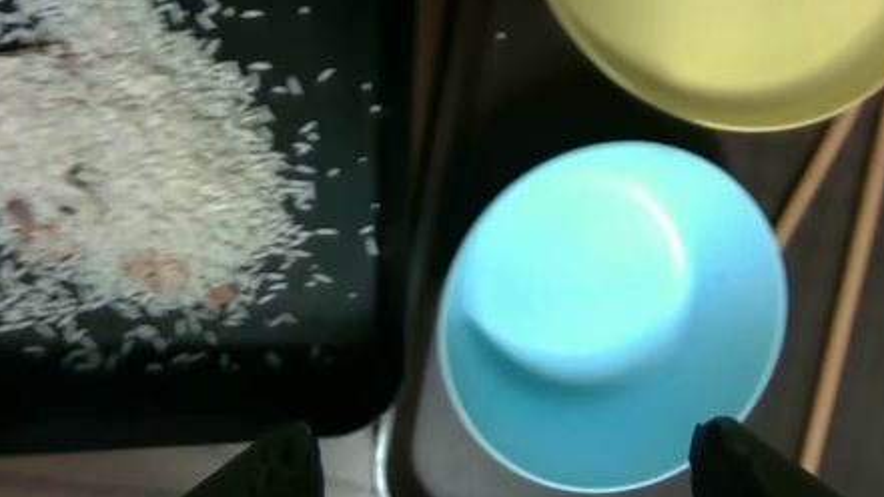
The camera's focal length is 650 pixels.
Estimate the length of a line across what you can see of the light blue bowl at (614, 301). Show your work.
Physical span ≈ 12.1 cm
Opposite edges: (474, 434), (749, 194)
Span in pixels = √((749 - 474)² + (434 - 194)²) = 365 px
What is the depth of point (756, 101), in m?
0.25
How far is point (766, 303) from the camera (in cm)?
22.9
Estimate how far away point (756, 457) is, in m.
0.08
